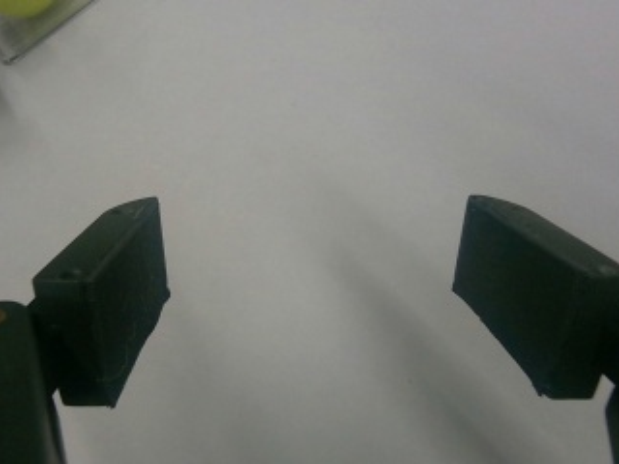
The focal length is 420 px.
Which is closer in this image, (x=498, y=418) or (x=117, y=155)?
(x=498, y=418)

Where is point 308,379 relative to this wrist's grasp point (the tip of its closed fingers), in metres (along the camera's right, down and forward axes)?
(-0.002, 0.047, 0.038)

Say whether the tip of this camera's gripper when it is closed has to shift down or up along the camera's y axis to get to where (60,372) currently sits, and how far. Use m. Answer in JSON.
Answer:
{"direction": "down", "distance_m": 0.018}

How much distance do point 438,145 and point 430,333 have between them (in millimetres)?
80

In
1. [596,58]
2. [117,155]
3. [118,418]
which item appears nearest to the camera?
[118,418]

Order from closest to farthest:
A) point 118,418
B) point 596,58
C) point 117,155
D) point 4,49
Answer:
point 118,418 → point 596,58 → point 117,155 → point 4,49

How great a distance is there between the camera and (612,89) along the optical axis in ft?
0.58

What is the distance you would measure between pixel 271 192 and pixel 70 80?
17.1cm

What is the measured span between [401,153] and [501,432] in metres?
0.11

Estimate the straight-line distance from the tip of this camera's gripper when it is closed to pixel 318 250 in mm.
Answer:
60

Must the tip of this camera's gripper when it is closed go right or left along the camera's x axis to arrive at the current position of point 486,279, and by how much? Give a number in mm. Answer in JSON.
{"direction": "right", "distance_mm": 38}

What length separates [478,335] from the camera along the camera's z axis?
0.15 meters

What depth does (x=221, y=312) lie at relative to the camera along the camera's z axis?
169 millimetres

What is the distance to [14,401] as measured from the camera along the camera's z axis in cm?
5.1

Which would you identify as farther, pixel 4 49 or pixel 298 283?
pixel 4 49

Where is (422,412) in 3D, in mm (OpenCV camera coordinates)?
(37, 59, 140)

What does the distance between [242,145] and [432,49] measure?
4.05 inches

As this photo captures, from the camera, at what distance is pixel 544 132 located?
0.17m

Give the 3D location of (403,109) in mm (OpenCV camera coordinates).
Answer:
(42, -56, 195)

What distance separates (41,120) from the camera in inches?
9.69

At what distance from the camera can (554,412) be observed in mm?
134

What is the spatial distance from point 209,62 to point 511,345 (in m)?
0.21

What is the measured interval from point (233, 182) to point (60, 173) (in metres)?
0.10

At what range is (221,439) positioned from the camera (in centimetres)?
14.8

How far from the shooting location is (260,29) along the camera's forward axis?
0.782ft

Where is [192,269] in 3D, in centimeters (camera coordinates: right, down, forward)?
(-5.1, 1.6, 18.0)

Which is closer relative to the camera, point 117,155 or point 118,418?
point 118,418
